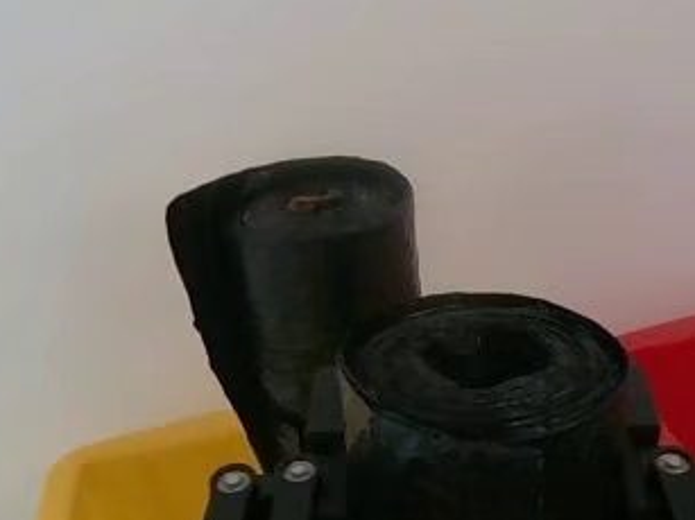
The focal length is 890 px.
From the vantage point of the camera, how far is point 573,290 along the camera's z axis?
0.352m

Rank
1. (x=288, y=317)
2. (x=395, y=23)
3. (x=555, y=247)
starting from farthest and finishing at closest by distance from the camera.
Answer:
1. (x=555, y=247)
2. (x=395, y=23)
3. (x=288, y=317)

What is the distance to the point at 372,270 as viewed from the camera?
0.665 feet

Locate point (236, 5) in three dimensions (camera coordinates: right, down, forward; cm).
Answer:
(-3.4, -8.0, 29.0)

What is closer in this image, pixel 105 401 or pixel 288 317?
pixel 288 317

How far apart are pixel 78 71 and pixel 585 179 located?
0.597ft

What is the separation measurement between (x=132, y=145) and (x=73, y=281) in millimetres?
55

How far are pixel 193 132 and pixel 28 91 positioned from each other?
0.168 feet

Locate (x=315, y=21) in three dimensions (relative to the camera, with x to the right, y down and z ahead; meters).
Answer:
(-0.010, -0.077, 0.295)

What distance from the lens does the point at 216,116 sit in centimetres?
30.4

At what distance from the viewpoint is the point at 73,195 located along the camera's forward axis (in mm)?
311

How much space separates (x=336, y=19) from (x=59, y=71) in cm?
8.8

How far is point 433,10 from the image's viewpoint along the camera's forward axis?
301 millimetres

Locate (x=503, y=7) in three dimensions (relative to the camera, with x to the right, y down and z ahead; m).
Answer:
(0.054, -0.087, 0.306)

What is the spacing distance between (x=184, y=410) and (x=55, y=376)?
48 mm

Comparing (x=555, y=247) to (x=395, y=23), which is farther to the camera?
(x=555, y=247)

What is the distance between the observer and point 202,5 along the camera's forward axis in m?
0.288

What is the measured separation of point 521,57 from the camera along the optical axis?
0.313 metres

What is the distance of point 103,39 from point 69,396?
0.438ft

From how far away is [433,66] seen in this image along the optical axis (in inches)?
12.13

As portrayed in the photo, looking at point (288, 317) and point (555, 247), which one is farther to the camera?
point (555, 247)

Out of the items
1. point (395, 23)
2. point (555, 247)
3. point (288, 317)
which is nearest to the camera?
point (288, 317)

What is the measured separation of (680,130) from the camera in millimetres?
336
